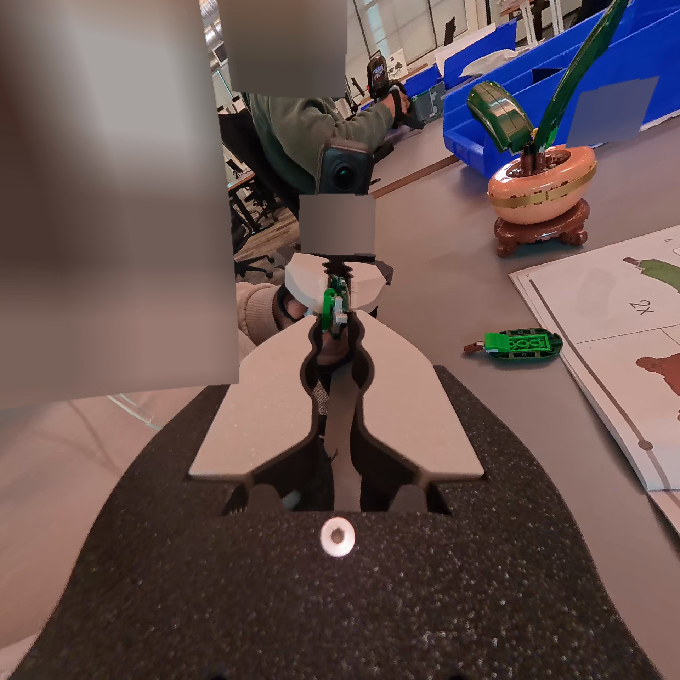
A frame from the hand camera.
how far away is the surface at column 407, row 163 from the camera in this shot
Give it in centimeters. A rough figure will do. About 67 cm
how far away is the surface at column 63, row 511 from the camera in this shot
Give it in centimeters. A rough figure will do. About 15 cm
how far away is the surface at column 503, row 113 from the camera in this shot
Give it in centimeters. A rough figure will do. About 26 cm
